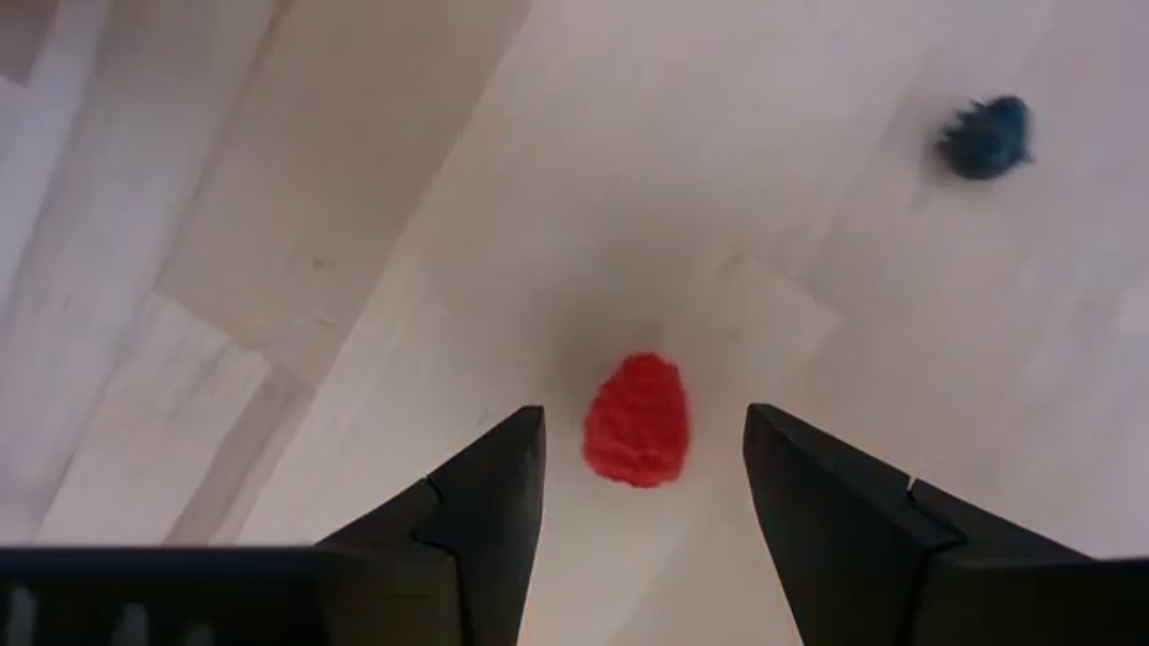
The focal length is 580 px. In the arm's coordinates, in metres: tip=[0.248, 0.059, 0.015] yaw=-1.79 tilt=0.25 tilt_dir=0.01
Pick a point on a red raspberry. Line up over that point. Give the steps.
Red raspberry: at (640, 419)
Spot straight below the gripper: (631, 414)
Offset right in the image ~ 0.001 m
Offset up in the image ~ -0.001 m
Image right, in the arm's axes = (cos(yaw), sin(yaw)) = (cos(-1.79), sin(-1.79)) = (-0.217, -0.976)
Image up, in the arm's axes = (-sin(yaw), cos(yaw)) = (0.976, -0.217)
Move = offset right * image right + offset up * image up = 0.001 * (-0.217, -0.976) + (-0.001) * (0.976, -0.217) = (-0.001, -0.001) m
Target = tip + move = (0.248, 0.059) + (-0.001, -0.001) = (0.247, 0.058) m
Length of the move = sqrt((-0.001)**2 + (-0.001)**2) = 0.001 m
Already lined up (within 0.02 m)? 0.001 < 0.02, so yes
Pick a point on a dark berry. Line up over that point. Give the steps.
Dark berry: at (986, 137)
Spot straight below the gripper: (631, 414)
Offset right in the image ~ 0.071 m
Offset up in the image ~ 0.057 m
Image right, in the arm's axes = (cos(yaw), sin(yaw)) = (cos(-1.79), sin(-1.79)) = (-0.217, -0.976)
Image up, in the arm's axes = (-sin(yaw), cos(yaw)) = (0.976, -0.217)
Move = offset right * image right + offset up * image up = 0.071 * (-0.217, -0.976) + 0.057 * (0.976, -0.217) = (0.040, -0.082) m
Target = tip + move = (0.248, 0.059) + (0.040, -0.082) = (0.288, -0.023) m
Length of the move = sqrt(0.040**2 + (-0.082)**2) = 0.091 m
Already lined up (within 0.02 m)? 0.091 >= 0.02, so no
